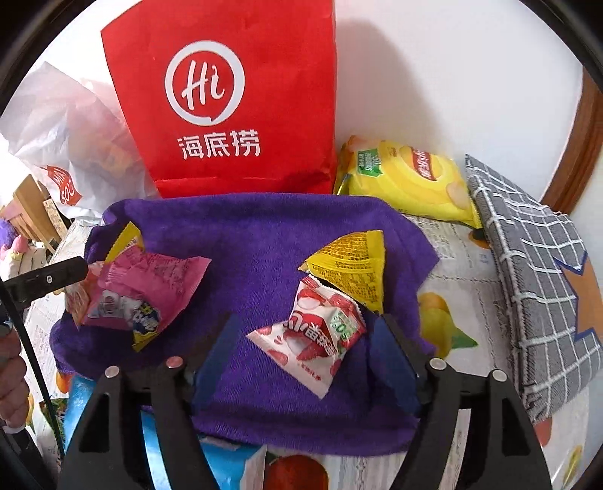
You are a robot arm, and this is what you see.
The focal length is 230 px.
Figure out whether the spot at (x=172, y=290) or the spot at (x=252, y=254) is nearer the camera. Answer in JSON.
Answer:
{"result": "spot at (x=172, y=290)"}
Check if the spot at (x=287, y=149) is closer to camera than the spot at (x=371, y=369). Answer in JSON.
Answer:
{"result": false}
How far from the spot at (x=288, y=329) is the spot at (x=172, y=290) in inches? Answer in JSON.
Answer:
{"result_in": 3.9}
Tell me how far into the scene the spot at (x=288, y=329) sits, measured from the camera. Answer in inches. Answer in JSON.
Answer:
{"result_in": 5.9}
